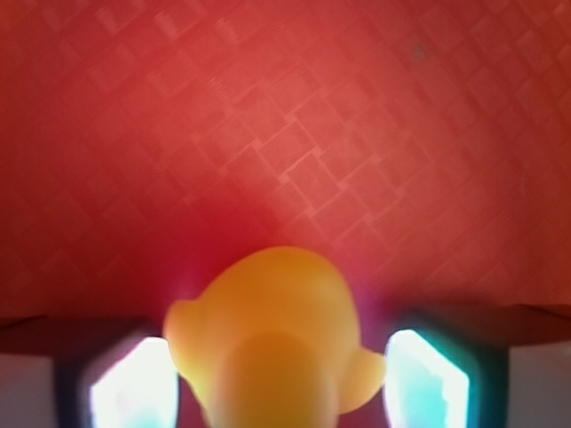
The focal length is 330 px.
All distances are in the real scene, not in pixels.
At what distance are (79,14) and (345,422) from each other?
117 mm

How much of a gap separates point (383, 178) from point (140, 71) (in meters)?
0.06

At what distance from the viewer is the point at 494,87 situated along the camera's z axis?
8.2 cm

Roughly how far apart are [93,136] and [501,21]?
0.10 m

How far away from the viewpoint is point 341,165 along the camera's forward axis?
0.254 feet

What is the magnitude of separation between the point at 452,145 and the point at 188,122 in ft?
0.21

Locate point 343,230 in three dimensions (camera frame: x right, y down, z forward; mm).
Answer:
(14, 4, 79)

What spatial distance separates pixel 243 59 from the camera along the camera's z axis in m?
0.07

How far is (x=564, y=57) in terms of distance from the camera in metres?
0.09

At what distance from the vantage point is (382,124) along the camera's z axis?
0.08m

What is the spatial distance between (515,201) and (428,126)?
0.03 metres

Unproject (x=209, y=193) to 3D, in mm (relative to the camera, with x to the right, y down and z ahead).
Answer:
(-17, -5, 73)

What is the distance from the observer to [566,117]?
86 millimetres

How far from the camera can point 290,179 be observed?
0.249 feet

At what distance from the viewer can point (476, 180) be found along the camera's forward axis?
8.3 cm

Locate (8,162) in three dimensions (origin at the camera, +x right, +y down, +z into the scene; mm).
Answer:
(-62, -12, 66)

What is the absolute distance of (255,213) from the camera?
7.5cm

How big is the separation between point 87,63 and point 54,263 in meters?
0.04
